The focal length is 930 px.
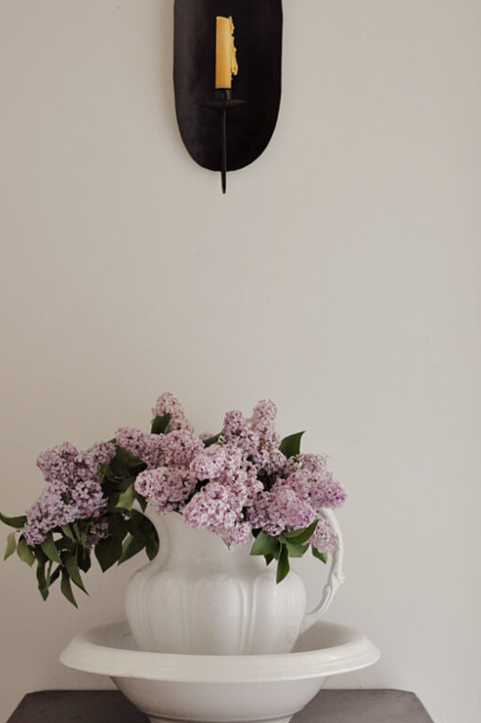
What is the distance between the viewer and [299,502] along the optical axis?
106 centimetres

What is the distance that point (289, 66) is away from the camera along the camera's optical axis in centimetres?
144

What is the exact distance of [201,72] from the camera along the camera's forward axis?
143 centimetres

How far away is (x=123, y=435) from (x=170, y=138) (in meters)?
0.52

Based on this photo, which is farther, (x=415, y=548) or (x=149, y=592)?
(x=415, y=548)

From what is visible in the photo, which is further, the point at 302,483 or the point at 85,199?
the point at 85,199

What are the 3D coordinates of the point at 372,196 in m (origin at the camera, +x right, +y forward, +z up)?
(0.20, 1.43, 0.25)

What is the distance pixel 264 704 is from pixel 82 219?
76cm

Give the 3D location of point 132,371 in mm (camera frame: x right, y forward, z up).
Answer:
(-166, 1416, -16)

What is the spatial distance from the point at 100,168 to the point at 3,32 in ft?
0.86

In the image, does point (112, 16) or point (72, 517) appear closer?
point (72, 517)

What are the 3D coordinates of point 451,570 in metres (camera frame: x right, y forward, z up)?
(0.32, 1.39, -0.31)

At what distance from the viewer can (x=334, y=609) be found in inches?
54.5

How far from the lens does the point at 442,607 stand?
1388 millimetres

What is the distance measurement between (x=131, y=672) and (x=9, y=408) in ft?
1.65

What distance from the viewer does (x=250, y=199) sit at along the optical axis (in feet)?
4.70

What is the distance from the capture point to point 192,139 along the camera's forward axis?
56.3 inches

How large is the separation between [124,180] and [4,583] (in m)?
0.64

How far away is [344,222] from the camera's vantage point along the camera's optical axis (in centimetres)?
143

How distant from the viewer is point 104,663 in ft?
3.56

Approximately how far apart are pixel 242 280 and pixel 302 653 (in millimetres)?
580
